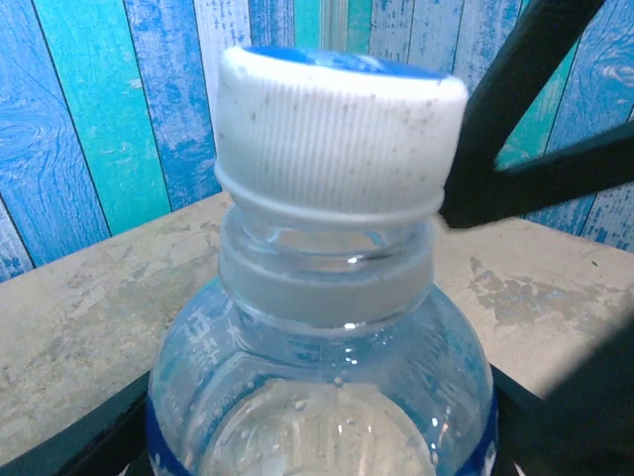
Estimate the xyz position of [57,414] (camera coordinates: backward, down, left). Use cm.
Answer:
(-29.6, 13.6, 20.2)

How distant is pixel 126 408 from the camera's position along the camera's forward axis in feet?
0.21

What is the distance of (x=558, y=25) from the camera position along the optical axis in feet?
0.22

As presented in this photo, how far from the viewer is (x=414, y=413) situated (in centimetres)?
6.2

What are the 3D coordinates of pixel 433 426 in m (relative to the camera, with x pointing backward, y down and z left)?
(-0.061, 0.030, -0.018)

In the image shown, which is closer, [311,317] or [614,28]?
[311,317]

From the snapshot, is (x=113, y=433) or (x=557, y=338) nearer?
(x=113, y=433)

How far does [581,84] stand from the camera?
1.648ft

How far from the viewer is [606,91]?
0.49m

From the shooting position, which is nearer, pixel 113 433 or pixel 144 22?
pixel 113 433

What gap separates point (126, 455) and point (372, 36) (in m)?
0.74

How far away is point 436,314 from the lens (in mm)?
78

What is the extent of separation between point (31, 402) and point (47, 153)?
280 mm

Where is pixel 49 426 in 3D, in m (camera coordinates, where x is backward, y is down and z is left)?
(-0.287, 0.141, 0.203)

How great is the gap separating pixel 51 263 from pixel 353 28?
23.83 inches

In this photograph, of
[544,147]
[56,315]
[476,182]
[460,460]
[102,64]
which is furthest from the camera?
[544,147]

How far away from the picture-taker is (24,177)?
432mm

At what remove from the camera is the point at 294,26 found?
657mm

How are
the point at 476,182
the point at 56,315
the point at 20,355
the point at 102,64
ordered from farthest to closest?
the point at 102,64 > the point at 56,315 > the point at 20,355 > the point at 476,182

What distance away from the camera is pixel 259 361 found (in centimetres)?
6.7

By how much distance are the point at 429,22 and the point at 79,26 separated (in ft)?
1.59

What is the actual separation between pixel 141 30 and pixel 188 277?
12.31 inches

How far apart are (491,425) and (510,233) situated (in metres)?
0.52
